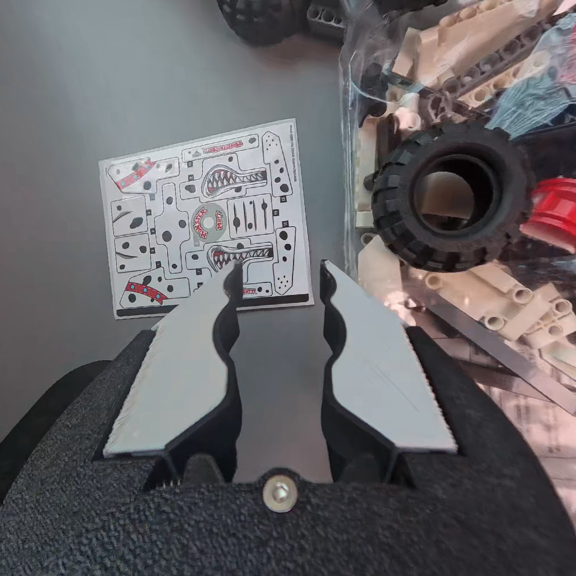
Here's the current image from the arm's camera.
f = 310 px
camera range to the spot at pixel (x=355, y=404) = 71 millimeters
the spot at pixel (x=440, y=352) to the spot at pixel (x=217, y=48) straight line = 209 millimeters
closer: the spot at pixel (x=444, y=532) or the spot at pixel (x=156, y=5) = the spot at pixel (x=444, y=532)
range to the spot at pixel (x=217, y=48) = 188 millimeters
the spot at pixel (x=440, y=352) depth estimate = 85 millimeters
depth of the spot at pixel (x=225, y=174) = 187 millimeters
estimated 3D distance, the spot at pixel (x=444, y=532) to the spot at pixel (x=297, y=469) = 149 millimeters
